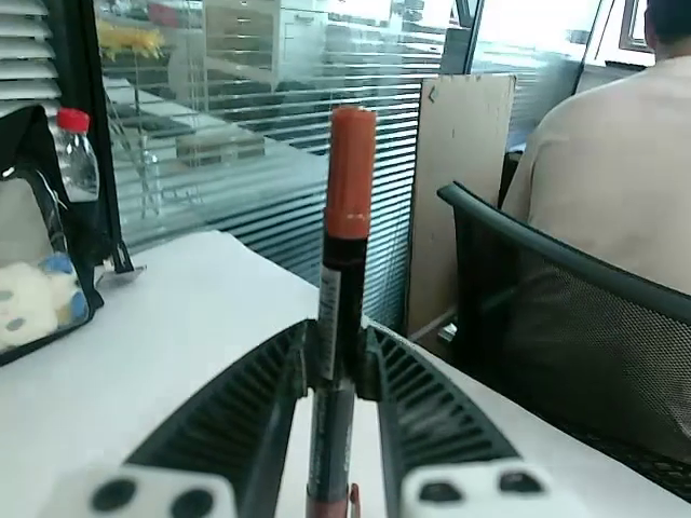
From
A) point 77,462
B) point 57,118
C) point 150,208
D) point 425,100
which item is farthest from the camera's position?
point 425,100

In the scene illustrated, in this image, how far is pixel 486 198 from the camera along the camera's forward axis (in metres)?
1.487

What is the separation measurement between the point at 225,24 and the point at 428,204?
2.185 ft

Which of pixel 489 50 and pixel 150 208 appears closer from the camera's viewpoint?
pixel 150 208

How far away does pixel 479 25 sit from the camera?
125.2 centimetres

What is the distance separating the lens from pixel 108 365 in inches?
21.35

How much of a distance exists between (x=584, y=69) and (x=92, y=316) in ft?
6.565

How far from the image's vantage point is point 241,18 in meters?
0.790

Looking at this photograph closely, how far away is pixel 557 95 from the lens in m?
1.849

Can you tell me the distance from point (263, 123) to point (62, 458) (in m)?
0.652

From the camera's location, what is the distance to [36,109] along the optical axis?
0.525m

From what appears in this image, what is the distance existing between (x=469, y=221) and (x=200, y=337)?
1.195 ft

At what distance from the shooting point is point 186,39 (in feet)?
2.441

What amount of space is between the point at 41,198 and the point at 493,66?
1223 mm

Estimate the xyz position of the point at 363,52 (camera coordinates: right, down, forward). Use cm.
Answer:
(1.1, -42.8, 100.9)

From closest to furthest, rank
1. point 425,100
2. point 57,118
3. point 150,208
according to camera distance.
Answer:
point 57,118
point 150,208
point 425,100

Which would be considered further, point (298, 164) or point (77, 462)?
point (298, 164)

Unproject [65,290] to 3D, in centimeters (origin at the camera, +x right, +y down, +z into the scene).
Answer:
(-32.7, 3.5, 54.6)

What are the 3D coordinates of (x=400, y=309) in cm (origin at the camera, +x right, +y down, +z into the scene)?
(12.4, 14.6, 142.7)

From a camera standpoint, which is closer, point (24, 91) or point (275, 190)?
point (24, 91)

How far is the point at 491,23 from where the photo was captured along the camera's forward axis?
128.8 centimetres

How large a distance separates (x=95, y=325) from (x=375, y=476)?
1.270ft

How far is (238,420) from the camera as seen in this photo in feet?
0.307
